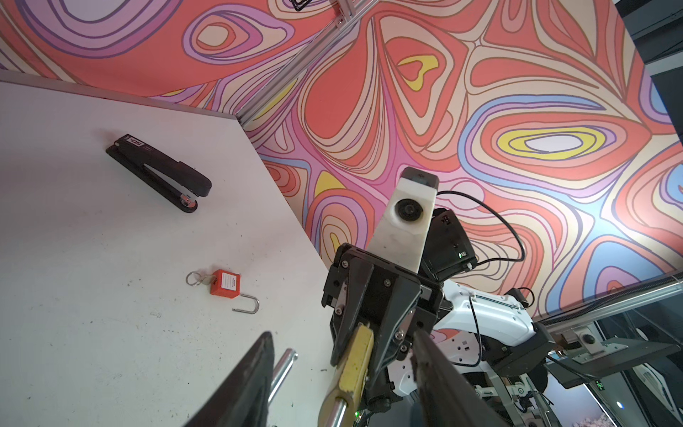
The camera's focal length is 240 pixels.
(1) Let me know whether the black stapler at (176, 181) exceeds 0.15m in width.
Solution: No
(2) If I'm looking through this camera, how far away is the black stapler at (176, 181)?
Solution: 45.8cm
